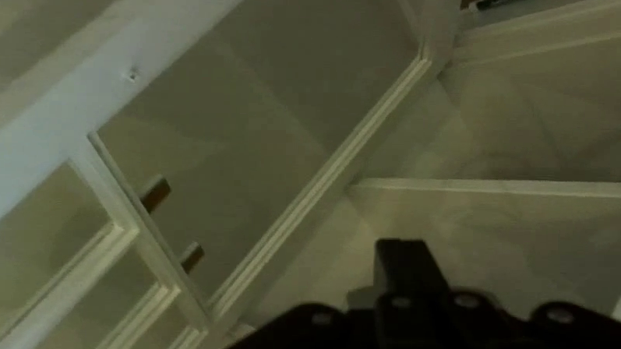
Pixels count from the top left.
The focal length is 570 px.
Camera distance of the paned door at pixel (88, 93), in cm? 37.5
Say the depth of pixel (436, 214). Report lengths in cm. 76.0
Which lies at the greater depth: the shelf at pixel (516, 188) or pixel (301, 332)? shelf at pixel (516, 188)
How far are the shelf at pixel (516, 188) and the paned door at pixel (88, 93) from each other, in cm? 45.5
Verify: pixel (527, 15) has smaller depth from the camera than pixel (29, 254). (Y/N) N
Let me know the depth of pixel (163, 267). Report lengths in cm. 55.4
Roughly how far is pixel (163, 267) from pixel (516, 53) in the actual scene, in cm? 56.8
